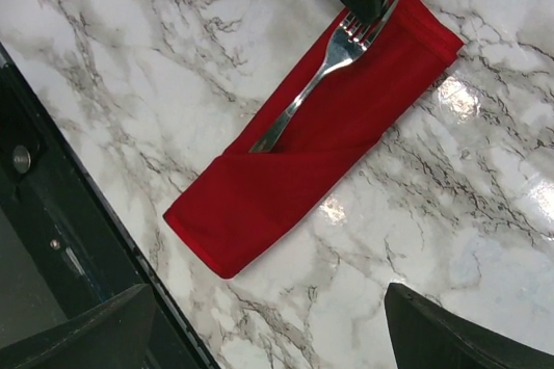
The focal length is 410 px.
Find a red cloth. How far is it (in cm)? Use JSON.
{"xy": [251, 198], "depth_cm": 31.7}
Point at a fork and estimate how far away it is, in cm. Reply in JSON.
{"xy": [351, 38], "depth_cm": 25.7}
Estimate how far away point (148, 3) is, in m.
0.36
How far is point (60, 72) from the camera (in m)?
0.41
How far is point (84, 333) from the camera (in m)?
0.10
